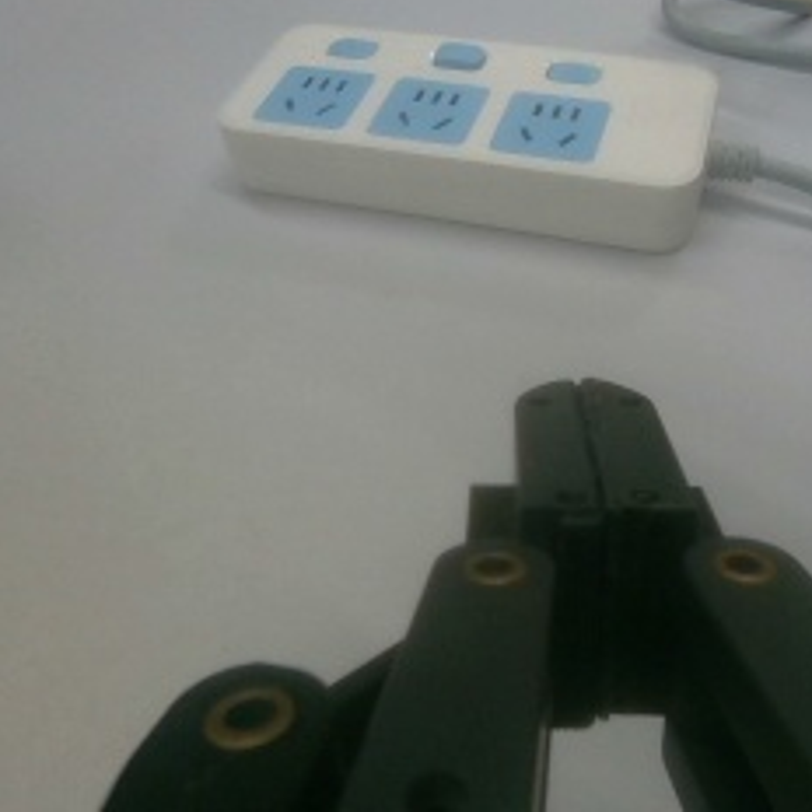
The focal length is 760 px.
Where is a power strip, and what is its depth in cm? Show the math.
Position in the image: (491, 134)
Edge pixels: (239, 91), (702, 163)
Apparent size = √((702 - 239)² + (163 - 91)²) = 469 px
Actual size ≈ 16.3 cm
Depth = focal length · actual size / apparent size = 760 · 16.3 / 469 = 26.4 cm
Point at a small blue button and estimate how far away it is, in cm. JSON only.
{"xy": [463, 57], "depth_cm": 27.1}
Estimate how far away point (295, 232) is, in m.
0.267
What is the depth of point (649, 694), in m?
0.081
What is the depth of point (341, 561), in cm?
19.4
